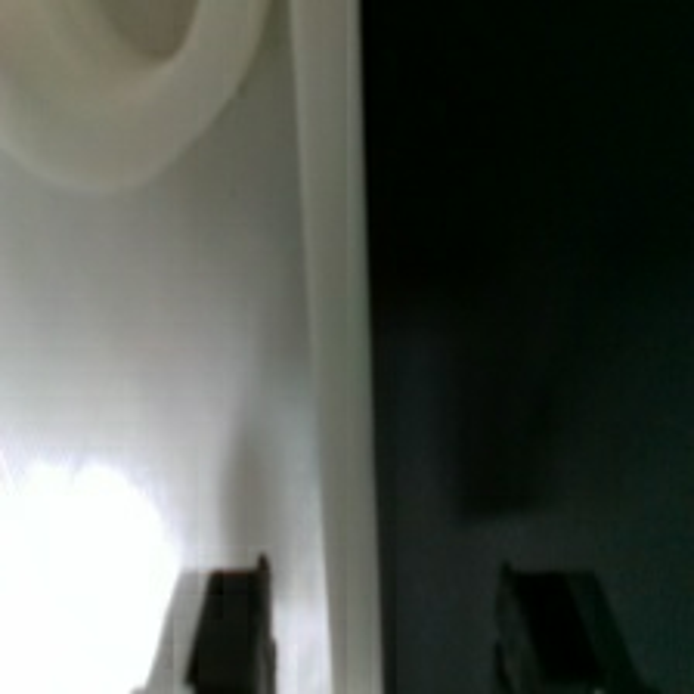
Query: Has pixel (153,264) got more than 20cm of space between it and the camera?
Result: no
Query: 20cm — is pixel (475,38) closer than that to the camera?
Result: yes
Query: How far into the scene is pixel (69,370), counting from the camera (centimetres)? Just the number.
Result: 12.1
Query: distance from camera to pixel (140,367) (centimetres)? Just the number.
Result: 12.1
